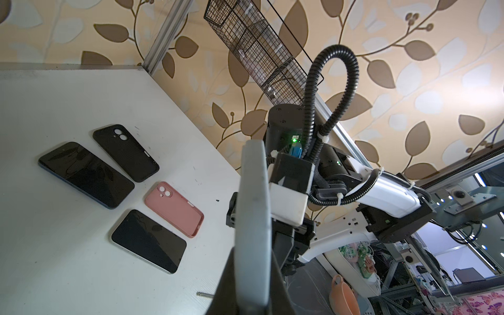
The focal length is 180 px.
<question>From which side should air be blown at the black case near (125, 152) to move it away from the photo's middle, right or left? Answer in JSON.</question>
<answer>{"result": "right"}</answer>
<question>Would lifting the pink case near (174, 209) straight up in the picture leave it on the left side of the image? Answer in JSON.</question>
<answer>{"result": "yes"}</answer>
<question>Would cropping away the left half of the photo leave the pink case near (174, 209) in it? Answer in JSON.</question>
<answer>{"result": "no"}</answer>
